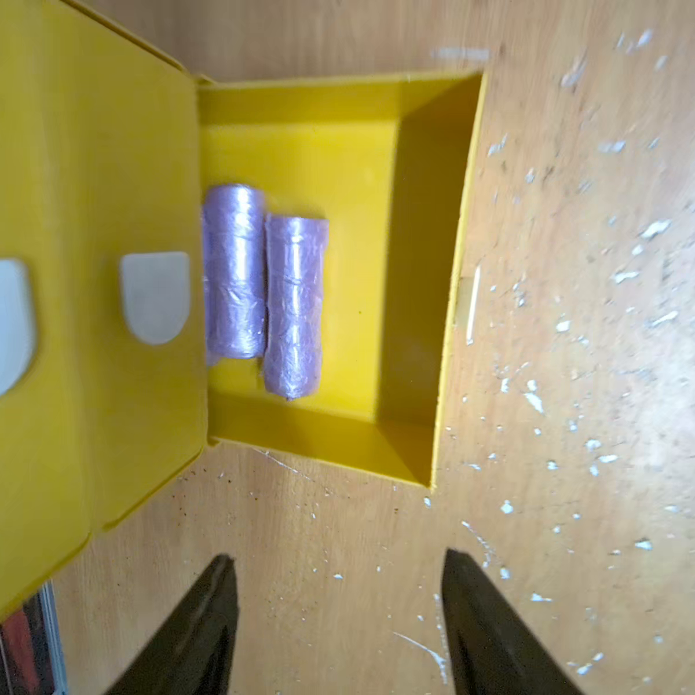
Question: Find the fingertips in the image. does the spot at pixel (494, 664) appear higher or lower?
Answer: lower

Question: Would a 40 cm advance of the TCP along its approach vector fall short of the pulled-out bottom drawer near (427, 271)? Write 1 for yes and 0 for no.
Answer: 0

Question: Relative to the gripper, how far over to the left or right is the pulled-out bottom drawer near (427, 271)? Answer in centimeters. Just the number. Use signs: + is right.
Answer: 5.7

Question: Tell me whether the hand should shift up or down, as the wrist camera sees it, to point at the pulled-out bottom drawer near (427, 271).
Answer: up

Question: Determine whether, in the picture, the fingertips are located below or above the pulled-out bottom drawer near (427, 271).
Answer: below

